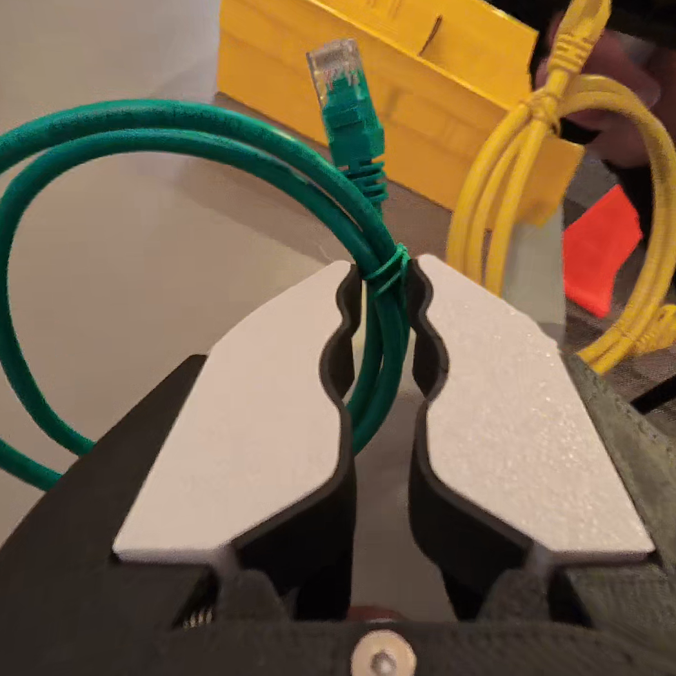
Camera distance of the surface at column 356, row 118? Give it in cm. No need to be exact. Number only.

12

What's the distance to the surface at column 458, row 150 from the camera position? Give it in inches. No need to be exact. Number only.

15

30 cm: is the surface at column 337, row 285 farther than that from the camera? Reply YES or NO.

NO

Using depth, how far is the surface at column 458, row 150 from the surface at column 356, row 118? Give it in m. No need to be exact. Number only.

0.29

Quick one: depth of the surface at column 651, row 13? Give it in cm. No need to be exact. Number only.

16

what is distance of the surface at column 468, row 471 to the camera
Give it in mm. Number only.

72

